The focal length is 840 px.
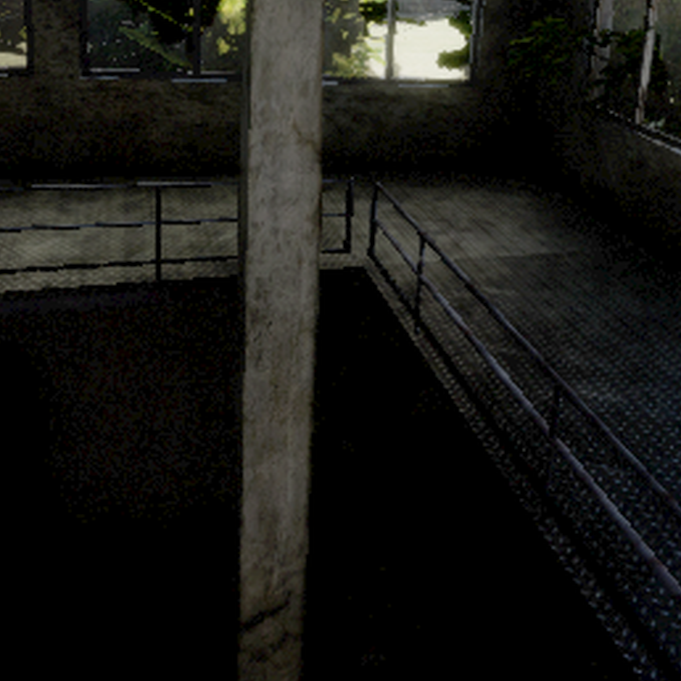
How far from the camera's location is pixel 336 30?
11.5m

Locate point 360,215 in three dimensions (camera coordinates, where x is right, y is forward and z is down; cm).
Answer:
(19, 751, -111)

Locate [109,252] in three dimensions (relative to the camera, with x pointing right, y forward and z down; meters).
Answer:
(-1.60, 6.61, -0.69)

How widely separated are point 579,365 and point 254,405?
2.26 metres

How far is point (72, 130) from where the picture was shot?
7.99m

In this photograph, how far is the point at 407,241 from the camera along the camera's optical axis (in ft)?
22.8

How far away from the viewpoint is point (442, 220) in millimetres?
7450

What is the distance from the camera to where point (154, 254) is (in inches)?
259

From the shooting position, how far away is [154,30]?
13404mm

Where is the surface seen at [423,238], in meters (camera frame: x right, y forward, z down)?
(0.50, 5.08, -0.61)

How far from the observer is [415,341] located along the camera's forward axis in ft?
17.6

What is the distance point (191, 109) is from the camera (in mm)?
8104

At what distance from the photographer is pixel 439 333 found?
5.47 m
